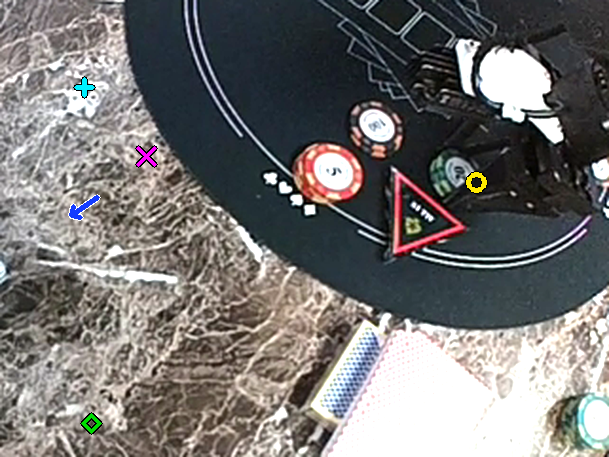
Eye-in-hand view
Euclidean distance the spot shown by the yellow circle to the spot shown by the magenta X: 218 mm
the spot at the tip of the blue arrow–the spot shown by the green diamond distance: 129 mm
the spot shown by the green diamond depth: 338 mm
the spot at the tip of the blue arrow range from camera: 381 mm
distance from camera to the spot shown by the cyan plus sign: 418 mm
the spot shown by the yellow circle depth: 427 mm
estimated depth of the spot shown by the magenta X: 412 mm
